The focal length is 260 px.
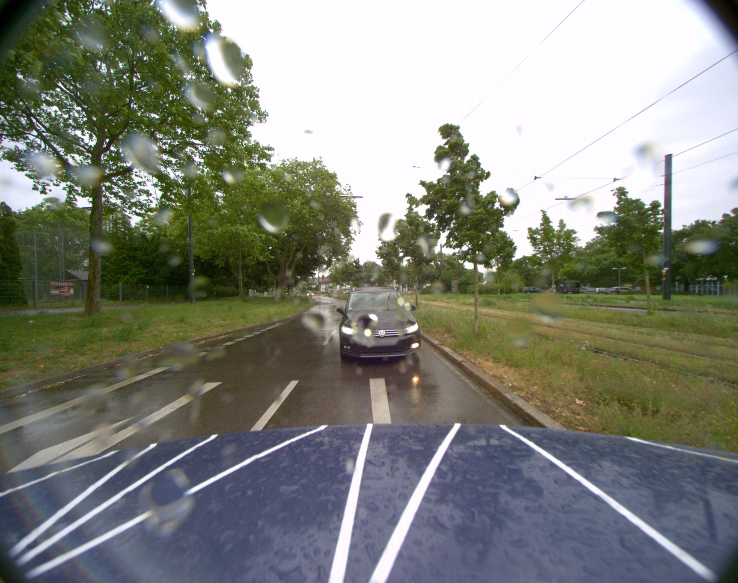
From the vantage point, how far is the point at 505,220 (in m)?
6.85

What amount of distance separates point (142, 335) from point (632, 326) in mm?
17543

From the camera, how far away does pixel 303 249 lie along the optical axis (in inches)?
1273

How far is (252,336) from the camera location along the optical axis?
11701 mm

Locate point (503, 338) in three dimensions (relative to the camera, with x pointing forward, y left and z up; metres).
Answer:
(7.06, -3.62, -1.20)

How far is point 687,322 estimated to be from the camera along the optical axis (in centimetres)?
908

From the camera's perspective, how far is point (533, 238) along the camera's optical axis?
17.7 m

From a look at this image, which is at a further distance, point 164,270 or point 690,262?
point 690,262

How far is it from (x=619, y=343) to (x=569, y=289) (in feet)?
131

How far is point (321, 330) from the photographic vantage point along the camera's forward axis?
1128cm

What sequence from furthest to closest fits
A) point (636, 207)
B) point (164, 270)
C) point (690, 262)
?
1. point (690, 262)
2. point (164, 270)
3. point (636, 207)

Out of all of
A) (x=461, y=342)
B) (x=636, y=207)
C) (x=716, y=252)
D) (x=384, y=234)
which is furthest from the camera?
(x=716, y=252)

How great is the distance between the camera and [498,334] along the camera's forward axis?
7.99 m

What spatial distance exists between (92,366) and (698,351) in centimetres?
1397

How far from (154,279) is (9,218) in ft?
29.0

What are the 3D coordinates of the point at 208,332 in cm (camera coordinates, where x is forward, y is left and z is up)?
(992, 619, -147)

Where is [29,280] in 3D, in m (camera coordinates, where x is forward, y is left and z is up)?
(13.83, 18.20, 0.75)

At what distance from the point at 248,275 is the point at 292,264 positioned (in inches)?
903

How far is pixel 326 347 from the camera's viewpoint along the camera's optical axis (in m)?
7.76

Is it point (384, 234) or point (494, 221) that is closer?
point (494, 221)

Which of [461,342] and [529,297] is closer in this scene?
[461,342]

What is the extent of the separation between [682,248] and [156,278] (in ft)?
183

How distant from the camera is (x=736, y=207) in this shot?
26.5 meters
